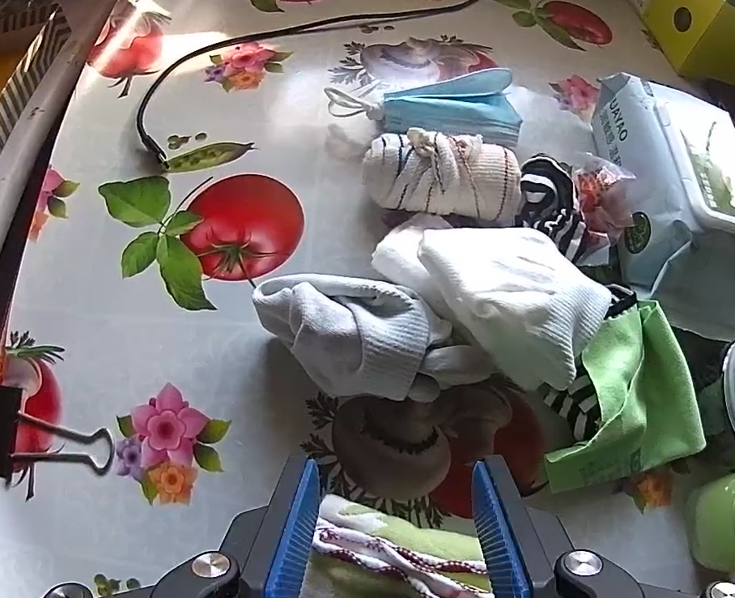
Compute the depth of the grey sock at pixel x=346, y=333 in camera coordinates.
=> Roughly 19.5cm
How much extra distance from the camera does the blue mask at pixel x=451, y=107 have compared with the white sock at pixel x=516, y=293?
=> Roughly 8.7cm
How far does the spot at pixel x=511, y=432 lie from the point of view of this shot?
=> Roughly 22.9cm
